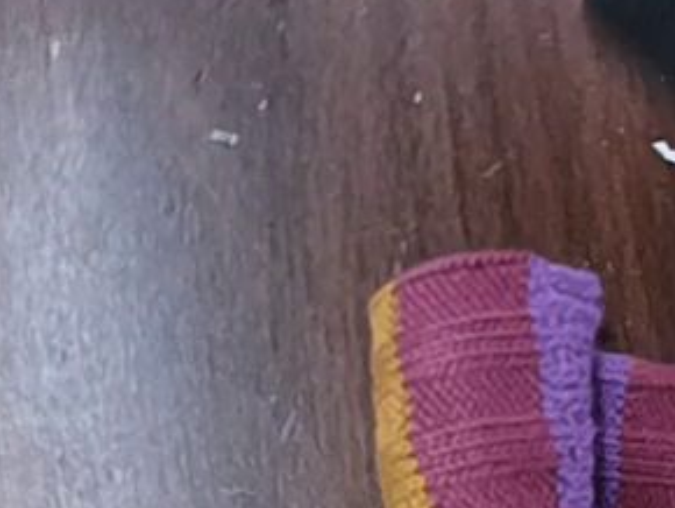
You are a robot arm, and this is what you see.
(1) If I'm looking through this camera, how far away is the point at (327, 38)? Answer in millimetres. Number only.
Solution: 125
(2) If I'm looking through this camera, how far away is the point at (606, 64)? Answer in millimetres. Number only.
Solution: 125
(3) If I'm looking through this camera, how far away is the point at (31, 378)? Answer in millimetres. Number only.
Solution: 108
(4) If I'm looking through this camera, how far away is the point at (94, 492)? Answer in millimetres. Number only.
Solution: 103
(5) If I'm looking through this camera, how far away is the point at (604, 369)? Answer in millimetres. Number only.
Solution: 102
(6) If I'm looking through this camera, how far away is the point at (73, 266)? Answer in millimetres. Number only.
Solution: 113
